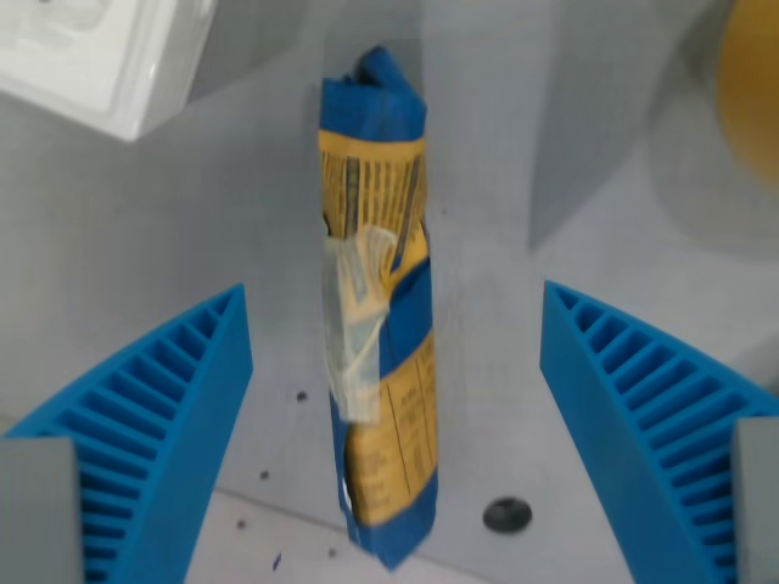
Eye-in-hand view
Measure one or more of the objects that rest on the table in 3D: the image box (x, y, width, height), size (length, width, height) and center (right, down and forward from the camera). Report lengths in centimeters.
blue and yellow wrapper: [319, 47, 119, 522]; [14.9, 3.0, 3.7]; [-0.1, 1.0, 21.5] cm

